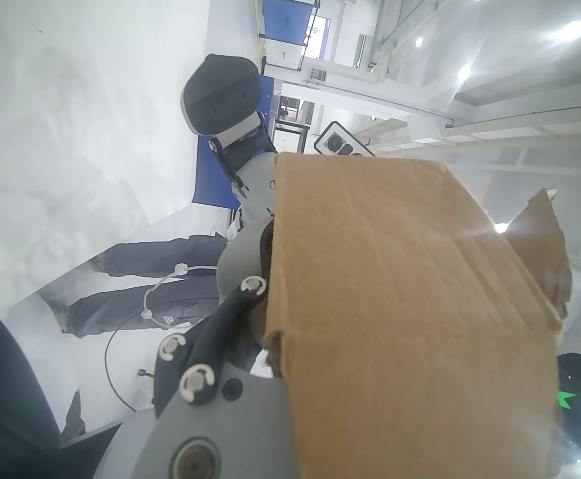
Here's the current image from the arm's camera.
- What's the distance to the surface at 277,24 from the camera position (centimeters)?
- 374.4 cm
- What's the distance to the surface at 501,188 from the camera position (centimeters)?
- 391.7 cm
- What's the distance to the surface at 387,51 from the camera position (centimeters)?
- 504.0 cm
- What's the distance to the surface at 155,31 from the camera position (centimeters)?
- 31.1 cm
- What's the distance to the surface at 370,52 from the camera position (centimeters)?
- 539.7 cm
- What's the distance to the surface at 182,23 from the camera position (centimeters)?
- 38.2 cm
